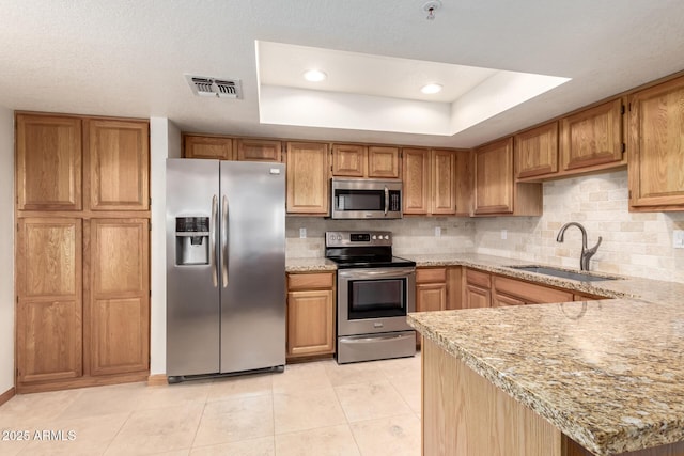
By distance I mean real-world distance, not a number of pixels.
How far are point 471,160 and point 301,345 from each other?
105 inches

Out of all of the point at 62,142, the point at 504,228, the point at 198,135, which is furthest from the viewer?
the point at 504,228

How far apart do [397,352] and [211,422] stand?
65.5 inches

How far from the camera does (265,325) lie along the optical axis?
2684mm

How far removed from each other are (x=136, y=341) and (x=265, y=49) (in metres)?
2.44

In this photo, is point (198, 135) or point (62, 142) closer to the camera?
point (62, 142)

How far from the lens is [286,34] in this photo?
4.85 ft

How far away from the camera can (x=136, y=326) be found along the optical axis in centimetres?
260

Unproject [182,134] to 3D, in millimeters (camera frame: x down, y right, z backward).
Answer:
(-860, -1461, -2957)

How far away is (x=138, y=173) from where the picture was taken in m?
2.60

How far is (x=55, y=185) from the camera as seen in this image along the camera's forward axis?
248 centimetres

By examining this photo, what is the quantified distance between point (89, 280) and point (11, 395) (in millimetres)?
947

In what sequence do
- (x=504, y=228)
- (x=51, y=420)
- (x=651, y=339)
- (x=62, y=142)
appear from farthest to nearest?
(x=504, y=228)
(x=62, y=142)
(x=51, y=420)
(x=651, y=339)

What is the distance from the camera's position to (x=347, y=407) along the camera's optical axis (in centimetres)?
223

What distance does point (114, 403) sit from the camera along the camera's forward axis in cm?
230

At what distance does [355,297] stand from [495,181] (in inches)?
72.4

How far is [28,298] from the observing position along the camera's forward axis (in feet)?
8.02

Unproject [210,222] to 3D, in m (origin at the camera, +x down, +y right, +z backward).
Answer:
(-0.04, -1.04, -2.54)

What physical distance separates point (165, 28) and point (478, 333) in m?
1.74

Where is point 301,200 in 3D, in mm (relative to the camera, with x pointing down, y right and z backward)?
(-276, -397, -3207)

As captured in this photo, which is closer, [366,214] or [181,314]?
[181,314]

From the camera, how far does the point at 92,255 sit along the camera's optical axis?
99.9 inches

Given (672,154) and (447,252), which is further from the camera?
(447,252)
